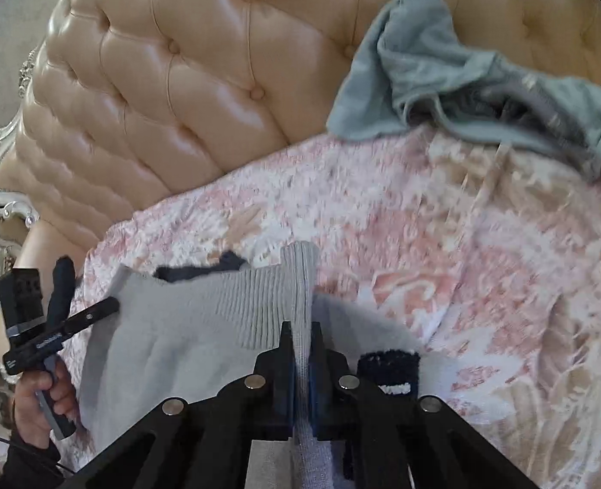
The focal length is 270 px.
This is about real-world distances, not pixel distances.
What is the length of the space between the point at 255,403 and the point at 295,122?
339 mm

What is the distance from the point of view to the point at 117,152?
1.243 feet

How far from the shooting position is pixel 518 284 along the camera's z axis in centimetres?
10.4

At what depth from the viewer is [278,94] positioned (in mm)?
305

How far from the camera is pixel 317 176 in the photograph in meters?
0.237

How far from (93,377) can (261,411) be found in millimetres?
269

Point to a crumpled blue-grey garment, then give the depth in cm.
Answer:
(452, 74), 16.9 cm

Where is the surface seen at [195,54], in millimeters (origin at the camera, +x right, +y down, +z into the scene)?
(-137, -256, 266)

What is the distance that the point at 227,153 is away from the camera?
1.240ft

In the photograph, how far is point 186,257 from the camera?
26.5 cm

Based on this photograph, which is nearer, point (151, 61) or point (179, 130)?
point (151, 61)

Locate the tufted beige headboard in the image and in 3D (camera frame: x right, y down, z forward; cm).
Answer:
(198, 91), at (-14.0, -21.3, 30.4)

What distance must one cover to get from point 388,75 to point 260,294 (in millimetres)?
235

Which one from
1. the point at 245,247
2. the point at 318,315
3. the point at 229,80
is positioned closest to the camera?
the point at 318,315

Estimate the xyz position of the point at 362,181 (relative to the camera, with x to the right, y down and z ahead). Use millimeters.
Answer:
(49, -50, 202)

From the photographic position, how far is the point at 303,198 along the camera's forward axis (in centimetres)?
22.4

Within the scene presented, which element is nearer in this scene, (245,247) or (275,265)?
(275,265)

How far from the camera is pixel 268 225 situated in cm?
22.3

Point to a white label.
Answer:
(395,389)

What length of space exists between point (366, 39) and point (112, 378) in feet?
1.343
